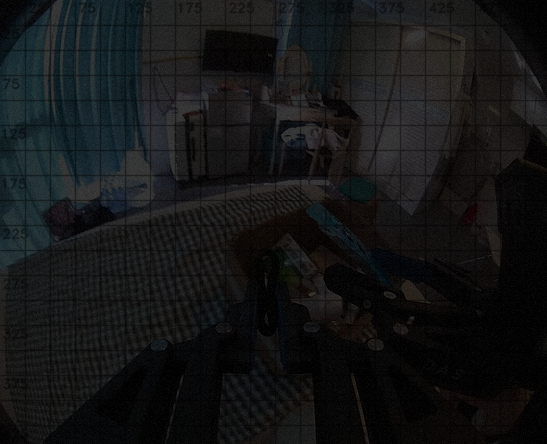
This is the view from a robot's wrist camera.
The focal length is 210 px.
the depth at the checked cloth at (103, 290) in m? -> 0.36
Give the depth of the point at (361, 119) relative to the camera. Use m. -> 2.00
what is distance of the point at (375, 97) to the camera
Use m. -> 1.72
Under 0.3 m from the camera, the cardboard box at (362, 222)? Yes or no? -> no
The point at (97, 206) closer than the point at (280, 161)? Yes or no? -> yes
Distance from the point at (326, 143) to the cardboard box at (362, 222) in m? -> 1.42
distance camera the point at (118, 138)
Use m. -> 1.48
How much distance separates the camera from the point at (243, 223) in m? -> 0.54
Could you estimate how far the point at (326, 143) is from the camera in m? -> 1.58
